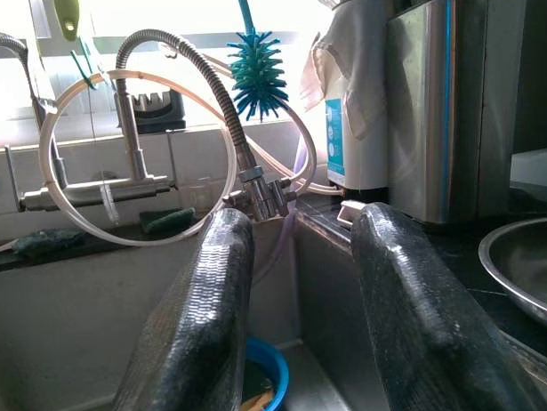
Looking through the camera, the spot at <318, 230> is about 442 mm away.
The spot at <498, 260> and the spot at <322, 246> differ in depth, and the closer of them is the spot at <498, 260>.
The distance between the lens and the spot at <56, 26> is 405 mm.
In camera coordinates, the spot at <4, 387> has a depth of 451 mm.
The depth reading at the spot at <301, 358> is 543 mm.
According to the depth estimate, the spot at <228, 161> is 520 mm from the camera.
